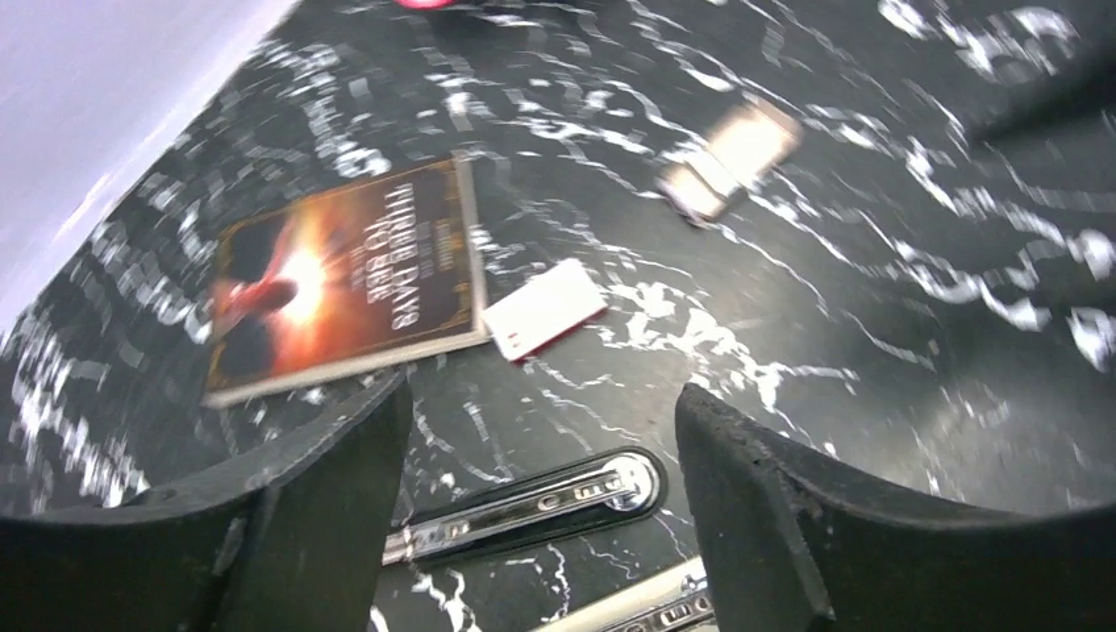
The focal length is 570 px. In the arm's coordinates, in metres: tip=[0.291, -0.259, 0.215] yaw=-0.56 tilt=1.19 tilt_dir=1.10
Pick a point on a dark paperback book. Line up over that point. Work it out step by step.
Dark paperback book: pixel (350, 295)
Spot straight below the gripper: (618, 448)
Error right in the picture ≈ -0.180 m
Error up in the picture ≈ 0.106 m
Picture right, in the arm's axes = (cos(yaw), sin(yaw)) = (cos(-0.56), sin(-0.56)) = (0.847, -0.531)
Picture up, in the arm's axes = (-sin(yaw), cos(yaw)) = (0.531, 0.847)
Move = error right * picture right + error up * picture up = -0.180 * (0.847, -0.531) + 0.106 * (0.531, 0.847) = (-0.096, 0.185) m
Goal = tip + move = (0.291, -0.259) + (-0.096, 0.185) = (0.195, -0.074) m
Distance to move = sqrt((-0.096)^2 + 0.185^2) = 0.208 m
Already lined up (within 0.02 m)? 0.208 >= 0.02, so no
